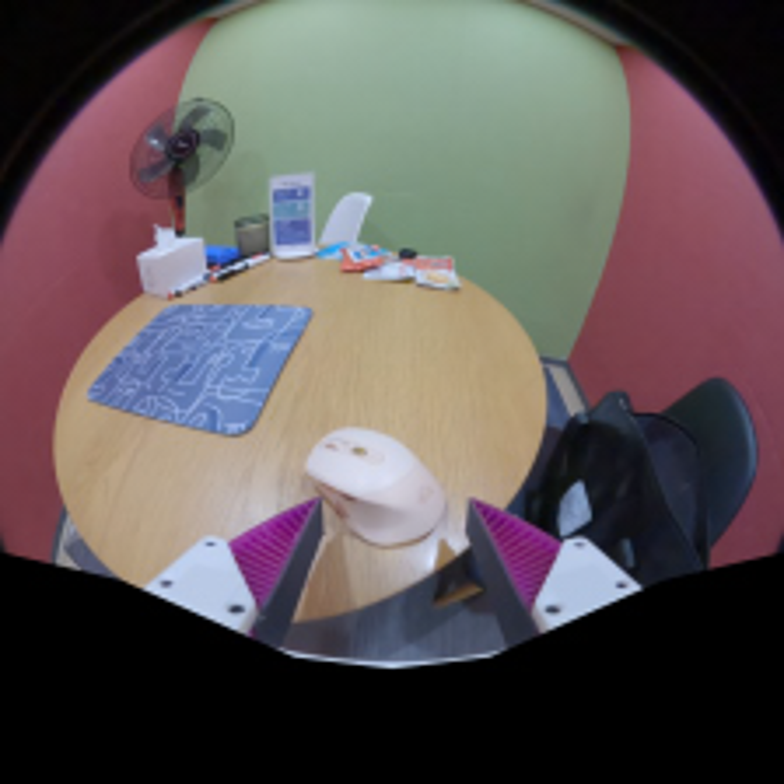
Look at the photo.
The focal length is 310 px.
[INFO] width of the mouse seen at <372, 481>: 2.6 inches
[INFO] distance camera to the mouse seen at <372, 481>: 7.8 inches
